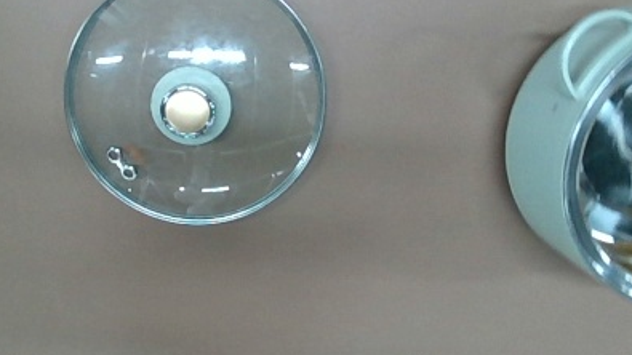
### If this photo were flipped horizontally, which side would the lid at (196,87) be on, right or left?
Right.

### I want a half-size crop that includes the lid. Which half do I discard, left or right?
Right.

### In a horizontally flipped, selfie-style version of this photo, is the pot at (576,143) on the left or right?
Left.

